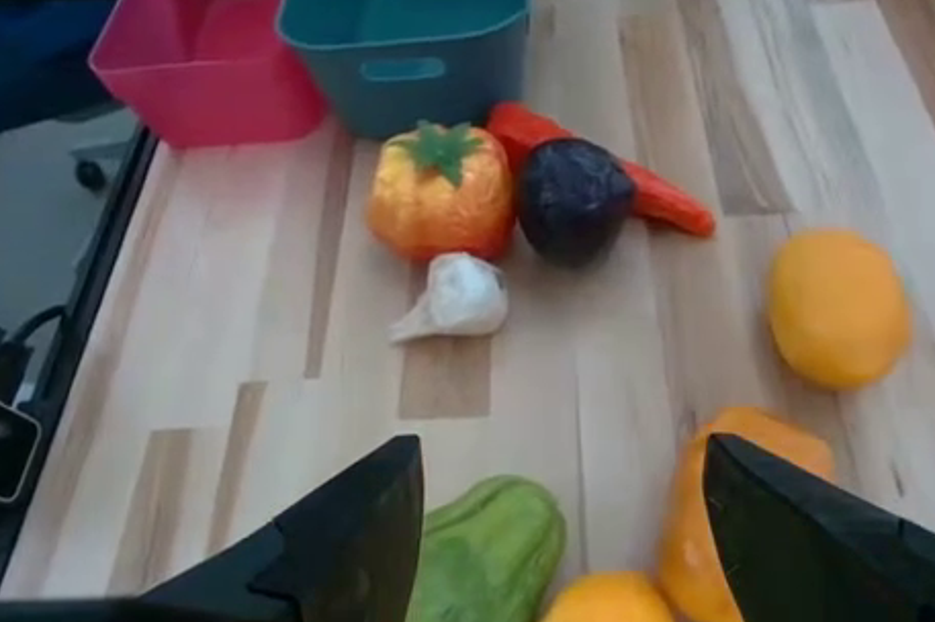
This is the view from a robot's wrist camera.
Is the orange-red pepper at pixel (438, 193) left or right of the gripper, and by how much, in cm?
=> 4 cm left
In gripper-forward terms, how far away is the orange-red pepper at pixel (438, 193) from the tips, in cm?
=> Roughly 24 cm
